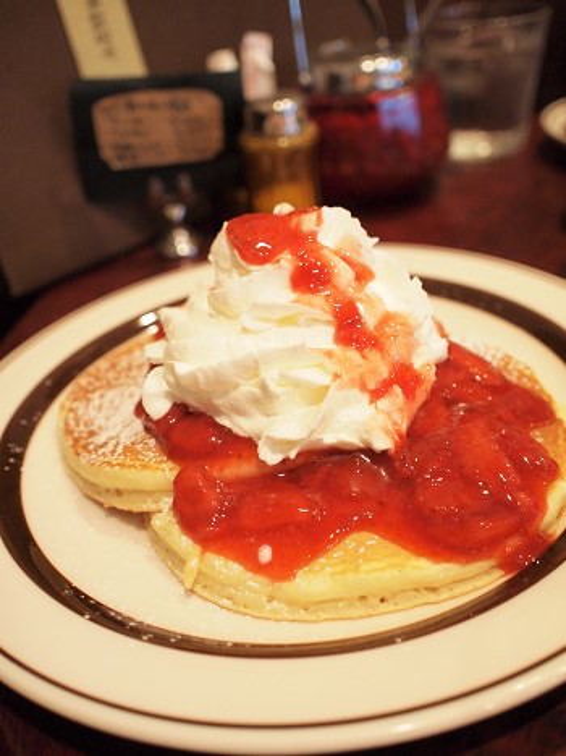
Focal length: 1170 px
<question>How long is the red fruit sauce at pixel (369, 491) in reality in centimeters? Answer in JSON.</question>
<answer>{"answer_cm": 13.0}</answer>
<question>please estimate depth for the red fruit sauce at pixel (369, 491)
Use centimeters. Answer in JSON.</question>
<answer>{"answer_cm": 36.8}</answer>
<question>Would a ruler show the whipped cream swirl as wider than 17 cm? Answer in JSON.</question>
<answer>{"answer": false}</answer>
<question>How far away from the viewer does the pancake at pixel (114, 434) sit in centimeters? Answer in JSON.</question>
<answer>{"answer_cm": 40.8}</answer>
